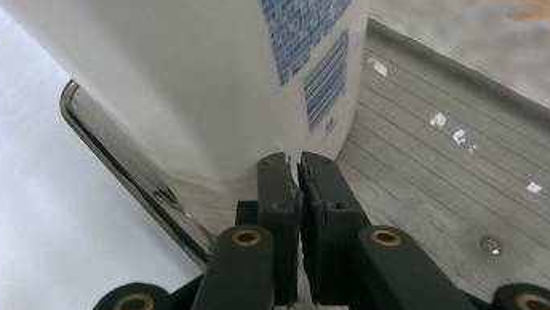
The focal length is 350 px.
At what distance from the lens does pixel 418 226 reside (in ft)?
0.487

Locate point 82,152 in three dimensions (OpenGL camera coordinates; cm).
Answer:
(-10.7, 0.1, -18.8)

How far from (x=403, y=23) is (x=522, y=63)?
0.197ft

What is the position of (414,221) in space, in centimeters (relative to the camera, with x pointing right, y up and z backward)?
(6.0, -2.8, -14.9)

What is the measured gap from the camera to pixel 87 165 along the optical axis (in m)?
0.184

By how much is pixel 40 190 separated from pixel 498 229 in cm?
22.0

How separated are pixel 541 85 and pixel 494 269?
3.42 inches

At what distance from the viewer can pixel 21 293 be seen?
0.157 metres

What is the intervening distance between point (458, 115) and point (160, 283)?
158mm

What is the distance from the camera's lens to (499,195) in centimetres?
15.0

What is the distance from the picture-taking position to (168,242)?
0.159 meters

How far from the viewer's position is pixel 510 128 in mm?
162

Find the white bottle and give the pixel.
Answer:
(165, 72)

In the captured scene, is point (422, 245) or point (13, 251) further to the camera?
point (13, 251)

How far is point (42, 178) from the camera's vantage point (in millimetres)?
184

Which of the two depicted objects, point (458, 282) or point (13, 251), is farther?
point (13, 251)

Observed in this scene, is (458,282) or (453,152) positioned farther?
(453,152)

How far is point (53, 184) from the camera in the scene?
181mm
